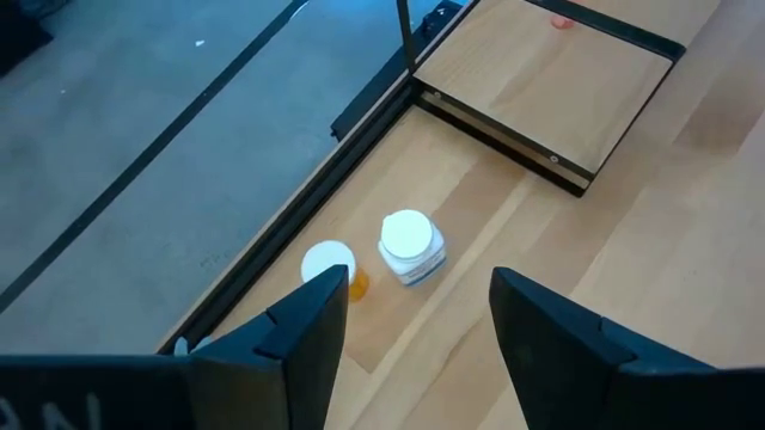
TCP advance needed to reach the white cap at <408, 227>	0.18 metres
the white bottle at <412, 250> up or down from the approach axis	down
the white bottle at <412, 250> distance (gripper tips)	0.18 metres
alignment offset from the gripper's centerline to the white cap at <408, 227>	right 0.01 metres, down 0.05 metres
